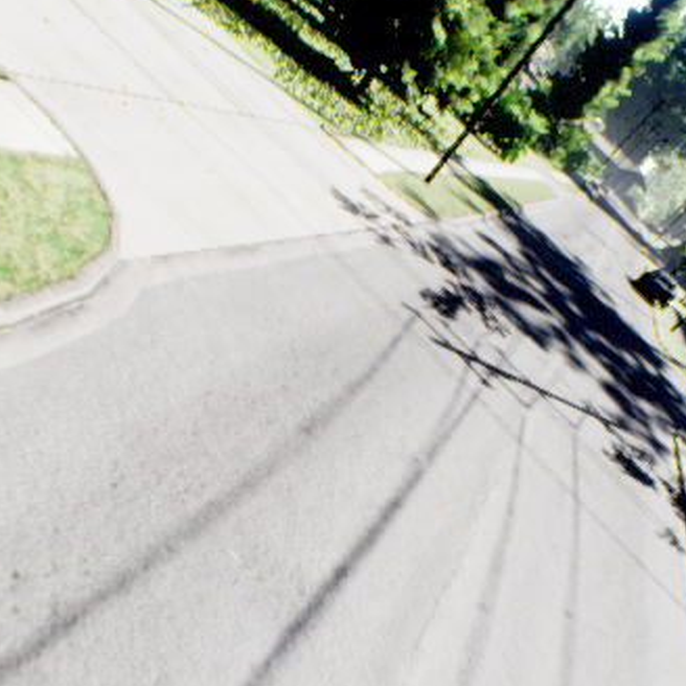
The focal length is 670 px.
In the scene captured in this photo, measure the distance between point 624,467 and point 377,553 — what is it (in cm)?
955

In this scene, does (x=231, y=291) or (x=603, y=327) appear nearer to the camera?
(x=231, y=291)

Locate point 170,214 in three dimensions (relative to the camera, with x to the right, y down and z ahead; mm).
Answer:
(-2181, -1542, 8875)

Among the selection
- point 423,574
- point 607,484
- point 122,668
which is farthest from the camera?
point 607,484

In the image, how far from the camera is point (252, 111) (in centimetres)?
1488

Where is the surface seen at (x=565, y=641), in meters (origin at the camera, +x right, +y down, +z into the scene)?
(2.63, 3.50, 7.39)

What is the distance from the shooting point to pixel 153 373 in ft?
20.6

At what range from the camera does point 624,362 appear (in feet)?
73.9

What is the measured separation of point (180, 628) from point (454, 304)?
11.0m

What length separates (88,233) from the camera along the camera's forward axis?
7186 mm

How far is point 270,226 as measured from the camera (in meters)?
10.8

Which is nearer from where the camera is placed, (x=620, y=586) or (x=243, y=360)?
(x=243, y=360)

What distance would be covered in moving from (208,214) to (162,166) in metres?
0.91

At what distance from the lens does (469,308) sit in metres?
14.9

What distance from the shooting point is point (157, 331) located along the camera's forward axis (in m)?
6.80

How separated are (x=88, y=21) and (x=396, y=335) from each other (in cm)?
736

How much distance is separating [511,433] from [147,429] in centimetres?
712

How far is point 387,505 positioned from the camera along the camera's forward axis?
23.3 ft

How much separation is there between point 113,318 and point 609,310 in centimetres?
2597

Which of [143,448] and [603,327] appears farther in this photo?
[603,327]

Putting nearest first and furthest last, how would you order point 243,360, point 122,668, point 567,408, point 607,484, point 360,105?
point 122,668 → point 243,360 → point 607,484 → point 567,408 → point 360,105

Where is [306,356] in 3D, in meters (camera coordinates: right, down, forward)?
(-0.46, 0.22, 8.44)

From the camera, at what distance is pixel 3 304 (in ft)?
18.2
